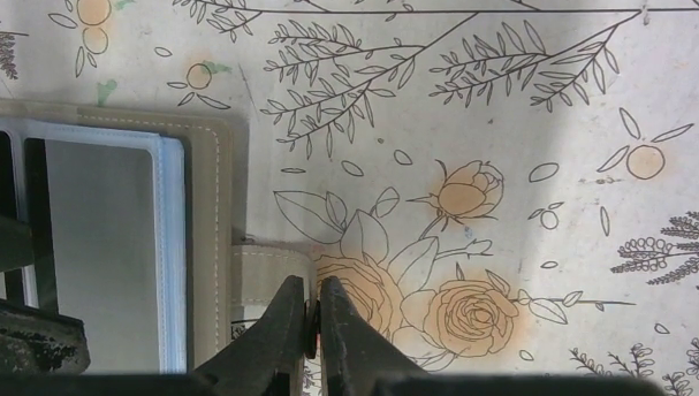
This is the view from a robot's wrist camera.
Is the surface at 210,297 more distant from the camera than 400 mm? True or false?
false
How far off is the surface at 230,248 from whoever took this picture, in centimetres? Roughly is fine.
Somewhere near 16 cm.
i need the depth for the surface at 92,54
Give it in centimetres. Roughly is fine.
I'd say 16 cm.
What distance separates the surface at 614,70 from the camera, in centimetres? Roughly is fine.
About 14 cm.
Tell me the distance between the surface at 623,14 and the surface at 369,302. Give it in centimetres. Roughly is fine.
~11 cm
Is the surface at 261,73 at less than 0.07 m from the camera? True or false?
false
